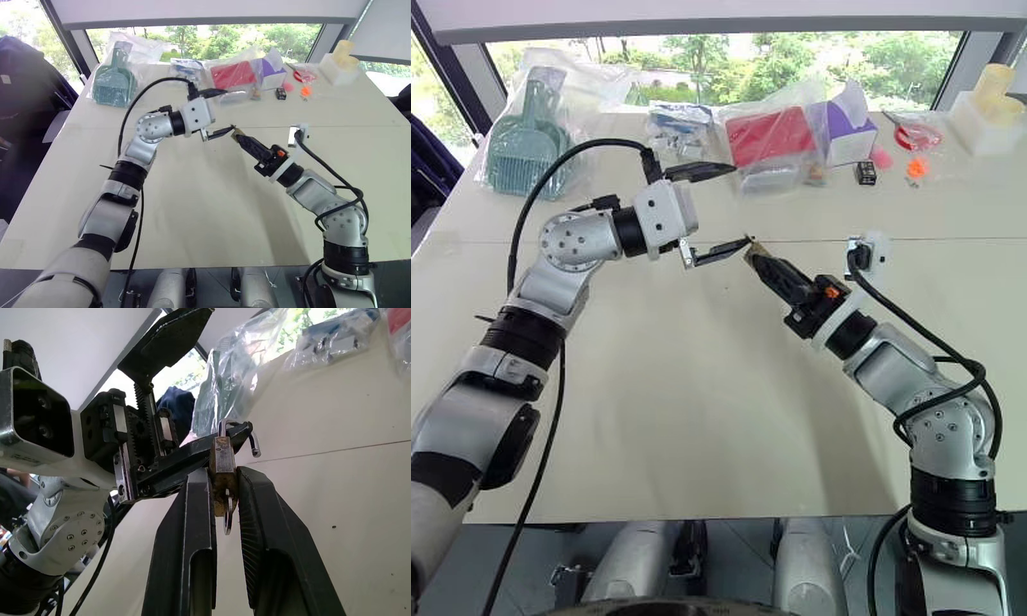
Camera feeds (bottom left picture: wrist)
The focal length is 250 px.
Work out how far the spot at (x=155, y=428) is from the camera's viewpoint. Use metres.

About 0.171m

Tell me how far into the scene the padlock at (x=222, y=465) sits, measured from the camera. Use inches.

About 3.8in

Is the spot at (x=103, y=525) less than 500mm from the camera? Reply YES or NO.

YES

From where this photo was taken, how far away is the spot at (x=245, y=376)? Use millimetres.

About 537mm

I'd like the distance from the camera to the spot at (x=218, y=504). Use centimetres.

About 9.9cm

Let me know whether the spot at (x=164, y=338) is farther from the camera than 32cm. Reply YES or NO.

NO

